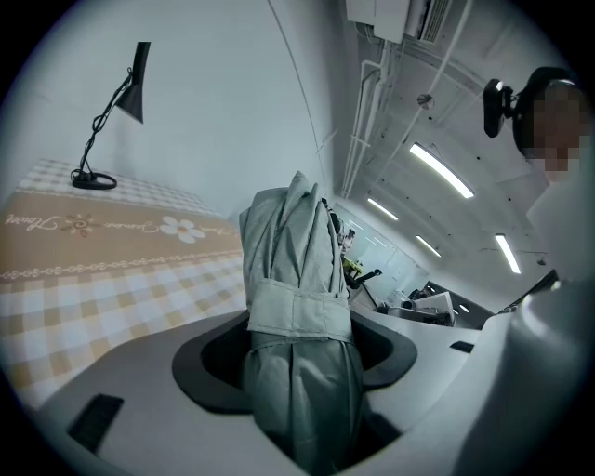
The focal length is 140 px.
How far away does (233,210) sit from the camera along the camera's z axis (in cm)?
144.4

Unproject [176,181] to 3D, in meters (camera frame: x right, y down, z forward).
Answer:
(-0.814, -0.390, 0.740)

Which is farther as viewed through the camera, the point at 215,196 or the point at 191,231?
the point at 215,196

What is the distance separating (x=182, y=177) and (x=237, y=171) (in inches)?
20.14

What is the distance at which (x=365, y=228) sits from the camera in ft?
16.211

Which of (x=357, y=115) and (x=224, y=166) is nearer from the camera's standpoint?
(x=224, y=166)

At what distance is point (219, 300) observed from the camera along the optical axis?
31.2 centimetres

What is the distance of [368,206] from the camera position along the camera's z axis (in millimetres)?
4842

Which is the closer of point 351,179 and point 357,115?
point 357,115

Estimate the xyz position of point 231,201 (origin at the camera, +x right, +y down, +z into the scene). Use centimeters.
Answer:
(-66.1, -38.9, 134.0)

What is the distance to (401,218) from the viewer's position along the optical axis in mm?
4470

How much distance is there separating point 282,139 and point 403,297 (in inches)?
91.18

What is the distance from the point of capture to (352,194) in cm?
498.9

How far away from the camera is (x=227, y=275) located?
16.32 inches

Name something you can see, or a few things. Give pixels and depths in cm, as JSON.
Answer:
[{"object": "umbrella", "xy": [297, 308], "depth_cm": 8.0}]

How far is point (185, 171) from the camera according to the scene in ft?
2.486

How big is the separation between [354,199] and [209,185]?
5.046m

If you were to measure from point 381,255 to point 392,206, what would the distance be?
185.0cm
